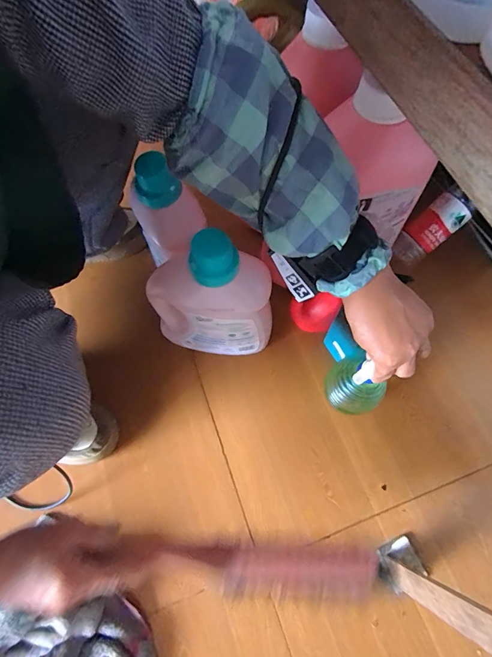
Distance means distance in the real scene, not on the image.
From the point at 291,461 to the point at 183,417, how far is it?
185 mm

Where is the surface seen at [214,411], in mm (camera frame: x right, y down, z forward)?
(-51, 133, 583)

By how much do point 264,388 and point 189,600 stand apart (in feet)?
1.017

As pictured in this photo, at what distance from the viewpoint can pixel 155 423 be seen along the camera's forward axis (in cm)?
59.7

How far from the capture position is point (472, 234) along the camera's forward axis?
26.56 inches

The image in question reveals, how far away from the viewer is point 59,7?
20.0 cm

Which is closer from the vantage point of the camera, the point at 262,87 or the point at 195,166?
the point at 262,87

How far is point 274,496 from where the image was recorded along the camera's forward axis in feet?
1.762

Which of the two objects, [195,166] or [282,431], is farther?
[282,431]

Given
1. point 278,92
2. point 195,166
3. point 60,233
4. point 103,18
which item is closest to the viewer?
point 103,18

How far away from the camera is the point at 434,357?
2.014 ft

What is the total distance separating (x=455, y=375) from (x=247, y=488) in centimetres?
39.1

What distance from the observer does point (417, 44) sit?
0.565 feet

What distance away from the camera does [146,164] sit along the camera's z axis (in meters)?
0.449

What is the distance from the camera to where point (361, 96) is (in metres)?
0.389

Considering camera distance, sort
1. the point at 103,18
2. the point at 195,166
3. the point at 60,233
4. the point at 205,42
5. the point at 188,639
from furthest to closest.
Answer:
1. the point at 188,639
2. the point at 60,233
3. the point at 195,166
4. the point at 205,42
5. the point at 103,18

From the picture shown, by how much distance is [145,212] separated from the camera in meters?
0.483

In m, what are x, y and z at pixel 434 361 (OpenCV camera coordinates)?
(0.319, 0.056, 0.612)

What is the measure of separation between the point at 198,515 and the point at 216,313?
294 millimetres

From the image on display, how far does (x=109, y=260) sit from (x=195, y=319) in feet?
0.943

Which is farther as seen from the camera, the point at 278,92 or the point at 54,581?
the point at 54,581

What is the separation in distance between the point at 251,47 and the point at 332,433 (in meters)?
0.499

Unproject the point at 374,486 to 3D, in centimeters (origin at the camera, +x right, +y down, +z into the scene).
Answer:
(19.2, 23.5, 54.0)
